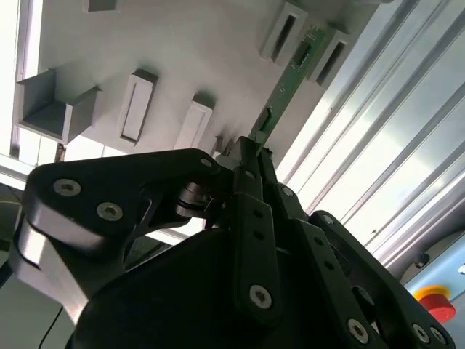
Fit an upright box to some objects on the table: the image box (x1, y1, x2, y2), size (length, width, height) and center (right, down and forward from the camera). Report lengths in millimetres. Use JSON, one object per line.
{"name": "gray open box", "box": [14, 69, 99, 145], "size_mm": [42, 36, 38], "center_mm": [-128, -51, 211]}

